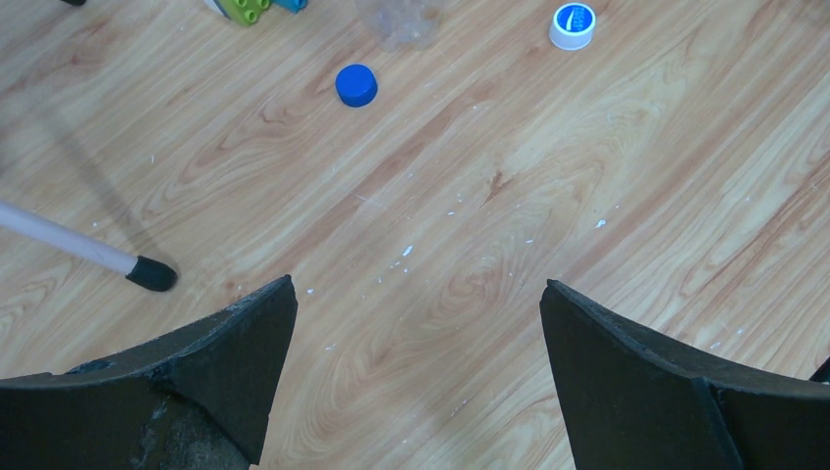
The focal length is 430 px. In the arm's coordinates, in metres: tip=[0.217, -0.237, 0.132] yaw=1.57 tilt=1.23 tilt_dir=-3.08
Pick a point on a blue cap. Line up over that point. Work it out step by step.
Blue cap: pixel (355, 83)
Going straight down, the gripper lands at: (448, 330)
Offset right in the picture ≈ -0.064 m
Offset up in the picture ≈ 0.175 m
Picture right, in the arm's axes = (cos(yaw), sin(yaw)) = (cos(1.57), sin(1.57)) = (0.001, 1.000)
Picture up, in the arm's axes = (-sin(yaw), cos(yaw)) = (-1.000, 0.001)
Move = offset right · picture right + offset up · picture up = -0.064 · (0.001, 1.000) + 0.175 · (-1.000, 0.001) = (-0.175, -0.064) m
Goal = tip + move = (0.217, -0.237) + (-0.175, -0.064) = (0.042, -0.301) m
Distance to move = √((-0.175)² + (-0.064)²) = 0.186 m
Lined up before moving (within 0.02 m)? 0.186 ≥ 0.02, so no
